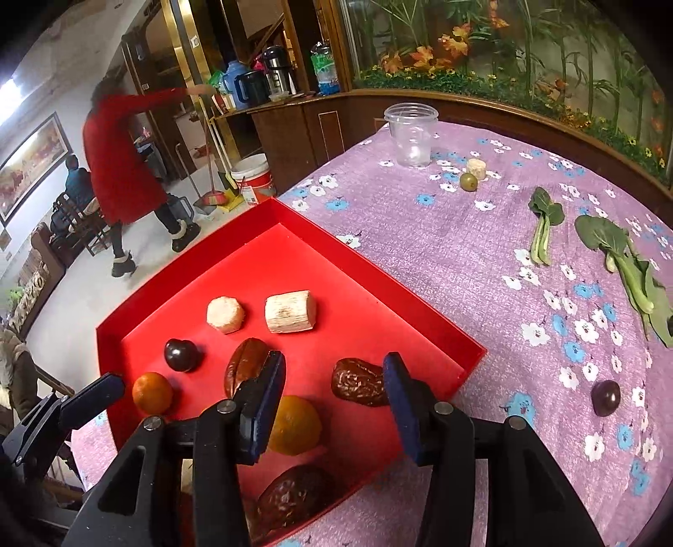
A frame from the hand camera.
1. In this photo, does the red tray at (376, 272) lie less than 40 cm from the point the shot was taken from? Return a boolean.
True
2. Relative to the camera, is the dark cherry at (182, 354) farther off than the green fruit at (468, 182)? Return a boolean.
False
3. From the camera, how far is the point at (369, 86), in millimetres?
Approximately 1000 mm.
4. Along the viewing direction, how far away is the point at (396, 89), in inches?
Approximately 36.3 in.
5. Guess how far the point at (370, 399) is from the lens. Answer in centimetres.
Approximately 14.0 cm.
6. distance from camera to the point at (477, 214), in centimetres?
Approximately 24.6 cm.
